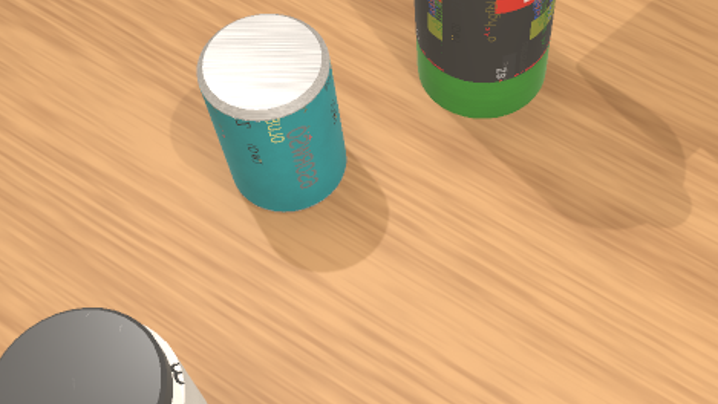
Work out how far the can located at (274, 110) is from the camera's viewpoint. About 0.550 m
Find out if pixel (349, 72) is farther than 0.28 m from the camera Yep
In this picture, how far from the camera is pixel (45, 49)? About 0.724 m
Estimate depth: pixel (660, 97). About 0.665 m
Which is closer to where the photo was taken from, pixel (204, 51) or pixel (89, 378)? Pixel (89, 378)
